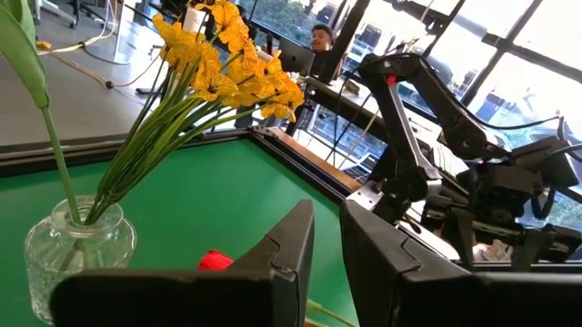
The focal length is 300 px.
Input: In a selfie-style mirrored version of this photo, is the vase on the left side?
Output: No
Input: Rotate the picture 90 degrees clockwise: which edge, top or bottom, is the vase now closer to?
Output: Top
